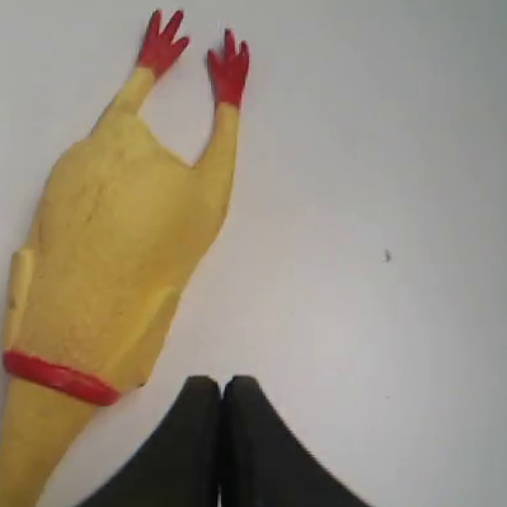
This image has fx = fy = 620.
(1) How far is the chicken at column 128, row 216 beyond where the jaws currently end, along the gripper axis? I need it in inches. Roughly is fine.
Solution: 6in or so.
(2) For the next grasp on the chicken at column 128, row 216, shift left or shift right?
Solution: Left!
